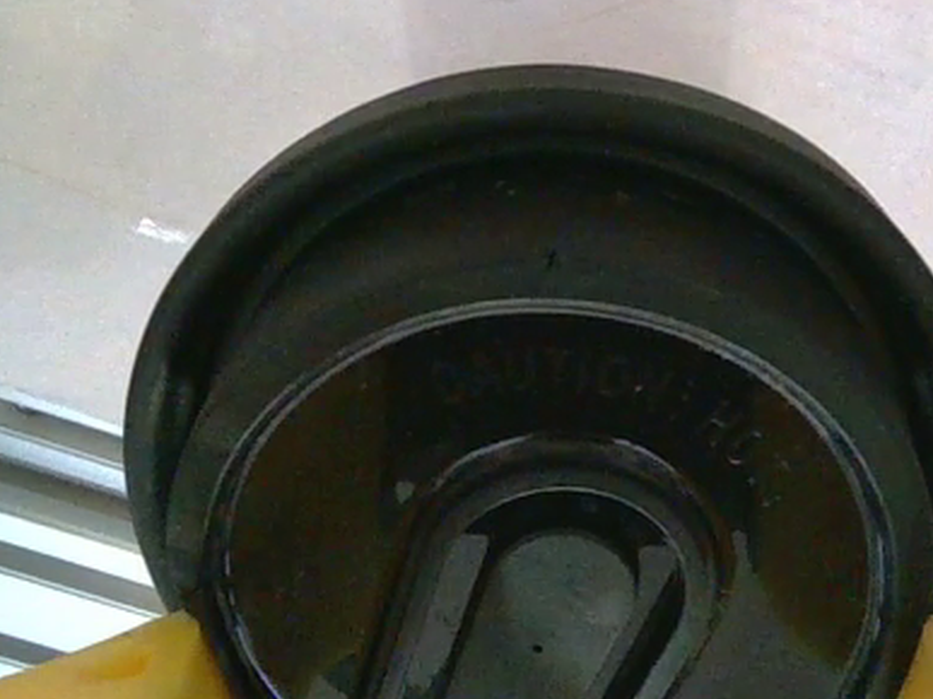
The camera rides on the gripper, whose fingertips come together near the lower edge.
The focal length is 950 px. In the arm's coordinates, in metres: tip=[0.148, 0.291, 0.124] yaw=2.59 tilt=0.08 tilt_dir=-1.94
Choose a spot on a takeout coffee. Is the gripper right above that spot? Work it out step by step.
Takeout coffee: at (558, 478)
Where the gripper would land: (565, 671)
Error right in the image ≈ -0.001 m
Error up in the image ≈ 0.026 m
Image right, in the arm's axes = (cos(yaw), sin(yaw)) = (cos(2.59), sin(2.59)) = (-0.852, 0.524)
Image up, in the arm's axes = (-sin(yaw), cos(yaw)) = (-0.524, -0.852)
Move = error right · image right + error up · image up = -0.001 · (-0.852, 0.524) + 0.026 · (-0.524, -0.852) = (-0.013, -0.023) m
Target = tip + move = (0.148, 0.291) + (-0.013, -0.023) = (0.135, 0.268) m
Length of the move = √((-0.013)² + (-0.023)²) = 0.026 m
Lined up (within 0.02 m)? 0.026 ≥ 0.02, so no
